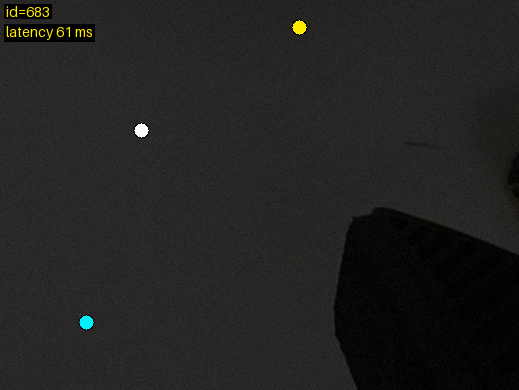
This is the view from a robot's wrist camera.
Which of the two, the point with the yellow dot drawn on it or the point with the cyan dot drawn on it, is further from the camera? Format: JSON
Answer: {"value": "point with the yellow dot drawn on it"}
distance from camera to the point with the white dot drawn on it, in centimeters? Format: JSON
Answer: {"value_cm": 37.3}
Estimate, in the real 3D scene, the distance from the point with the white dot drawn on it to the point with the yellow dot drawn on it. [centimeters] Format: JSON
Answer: {"value_cm": 10.8}
